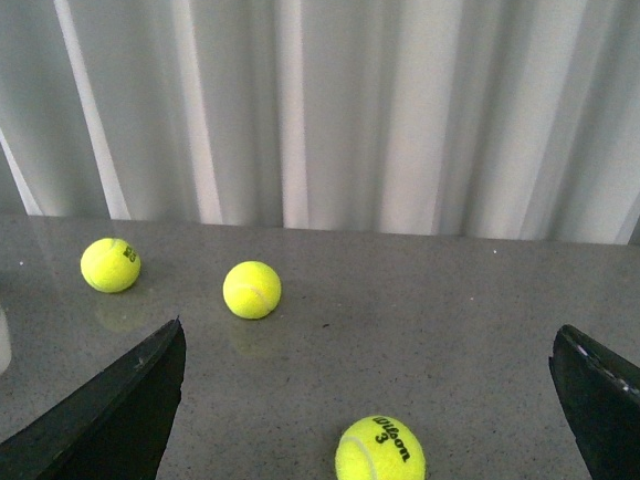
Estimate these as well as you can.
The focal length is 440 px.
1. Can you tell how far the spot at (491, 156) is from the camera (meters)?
0.661
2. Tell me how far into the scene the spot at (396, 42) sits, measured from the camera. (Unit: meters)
0.577
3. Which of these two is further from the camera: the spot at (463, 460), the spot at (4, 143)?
spot at (4, 143)
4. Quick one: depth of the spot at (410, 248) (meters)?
0.671
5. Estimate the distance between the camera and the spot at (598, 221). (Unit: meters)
0.683
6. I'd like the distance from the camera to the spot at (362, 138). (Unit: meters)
0.662
